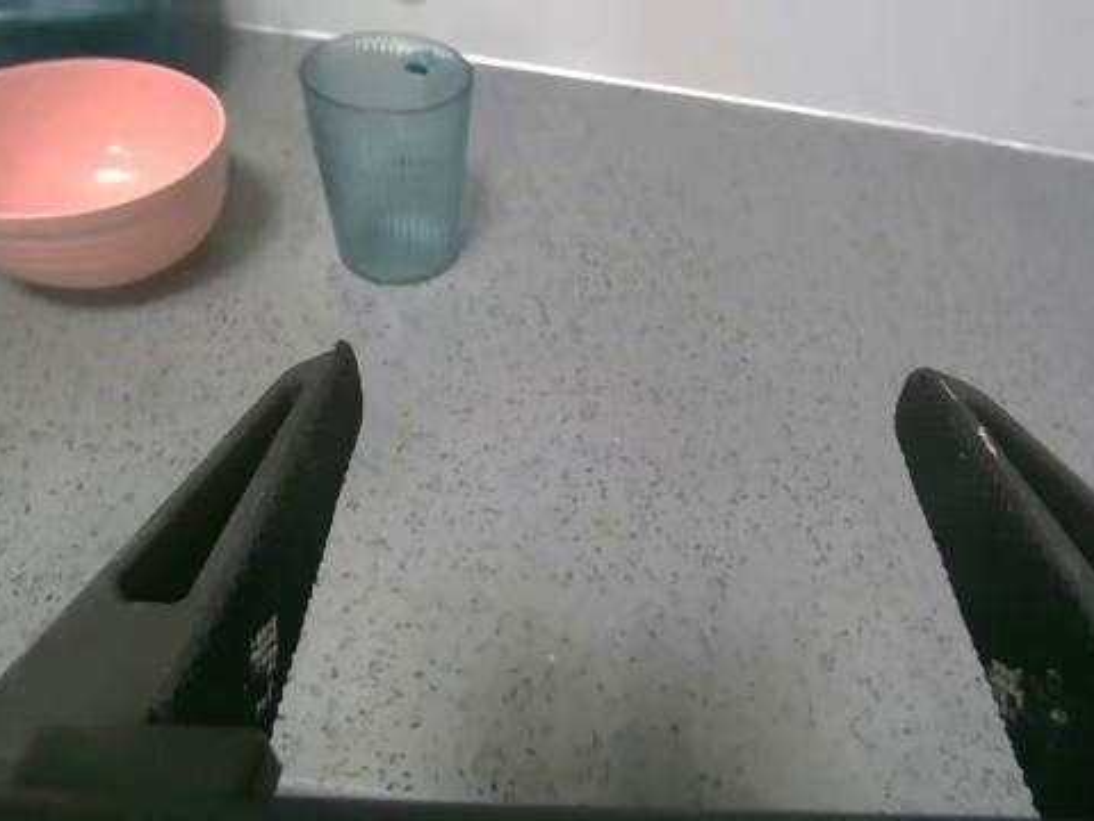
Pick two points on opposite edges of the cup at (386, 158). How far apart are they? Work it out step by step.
True size ~ 7.5 cm
Edge pixels: (317, 158), (468, 158)
Apparent size = 468 - 317 = 151 px
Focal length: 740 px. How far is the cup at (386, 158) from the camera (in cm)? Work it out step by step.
Distance from the camera = focal length * true size / apparent size = 740 * 7.5 / 151 = 36.8 cm
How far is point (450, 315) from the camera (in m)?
0.41
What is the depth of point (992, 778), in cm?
27.8
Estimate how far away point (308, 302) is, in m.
0.41
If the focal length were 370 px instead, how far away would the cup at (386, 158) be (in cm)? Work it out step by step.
Distance from the camera = focal length * true size / apparent size = 370 * 7.5 / 151 = 18.4 cm
